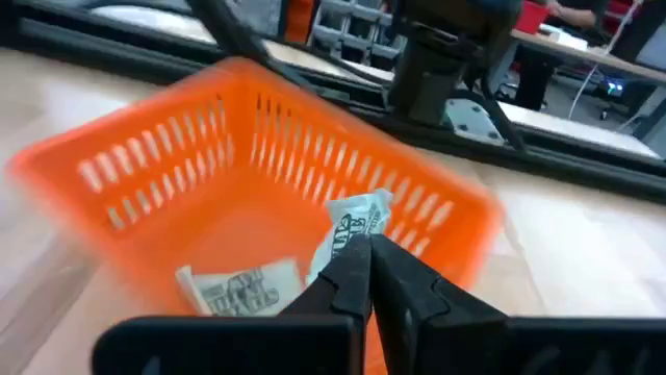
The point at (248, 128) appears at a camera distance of 19.7 cm.
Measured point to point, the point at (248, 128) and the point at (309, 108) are 4.4 cm apart.
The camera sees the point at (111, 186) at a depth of 14.1 cm.
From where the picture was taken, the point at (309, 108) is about 17.6 cm away.
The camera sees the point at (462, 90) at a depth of 31.2 cm.
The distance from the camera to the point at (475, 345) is 4.3 cm.
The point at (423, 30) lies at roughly 26.4 cm from the camera.
